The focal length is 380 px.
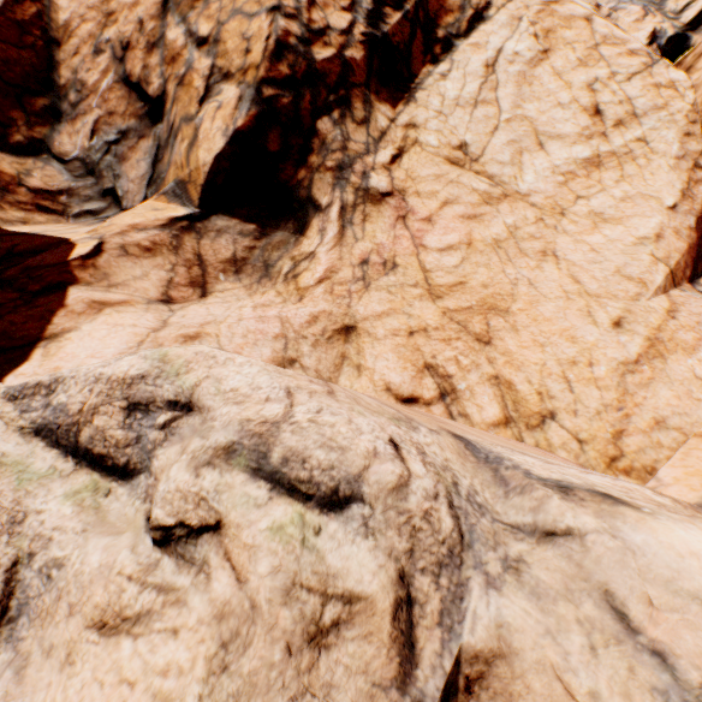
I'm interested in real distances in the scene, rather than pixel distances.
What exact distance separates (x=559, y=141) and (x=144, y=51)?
13.5 meters

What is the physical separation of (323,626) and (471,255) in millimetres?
8913

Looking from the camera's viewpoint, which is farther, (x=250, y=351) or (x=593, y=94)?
(x=593, y=94)

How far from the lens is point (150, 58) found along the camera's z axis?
40.4 feet

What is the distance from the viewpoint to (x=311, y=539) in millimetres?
3179

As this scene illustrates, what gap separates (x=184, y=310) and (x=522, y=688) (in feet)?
27.7

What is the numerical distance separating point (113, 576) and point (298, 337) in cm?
542

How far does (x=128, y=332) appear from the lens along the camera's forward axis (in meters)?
7.37

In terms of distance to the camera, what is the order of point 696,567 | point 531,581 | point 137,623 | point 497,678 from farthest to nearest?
point 137,623, point 531,581, point 497,678, point 696,567

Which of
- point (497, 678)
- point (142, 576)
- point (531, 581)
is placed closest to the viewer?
point (497, 678)

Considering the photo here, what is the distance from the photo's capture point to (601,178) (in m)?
11.0

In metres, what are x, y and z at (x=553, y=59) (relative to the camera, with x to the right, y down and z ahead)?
(6.81, -9.79, 12.51)

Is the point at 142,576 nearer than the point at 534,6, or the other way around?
the point at 142,576

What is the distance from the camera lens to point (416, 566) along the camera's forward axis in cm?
304

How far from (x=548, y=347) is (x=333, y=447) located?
22.5 ft

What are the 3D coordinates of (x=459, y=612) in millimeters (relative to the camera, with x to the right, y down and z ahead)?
(817, 1950, 2887)

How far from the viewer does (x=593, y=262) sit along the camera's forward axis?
948 centimetres

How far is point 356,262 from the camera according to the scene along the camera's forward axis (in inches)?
387

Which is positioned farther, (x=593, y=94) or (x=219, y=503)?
(x=593, y=94)

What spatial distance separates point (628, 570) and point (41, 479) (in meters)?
5.85

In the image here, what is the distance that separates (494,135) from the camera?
38.5ft

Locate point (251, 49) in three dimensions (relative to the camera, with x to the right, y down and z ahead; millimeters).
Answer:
(-2722, -8321, 10550)

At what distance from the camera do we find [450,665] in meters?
2.70
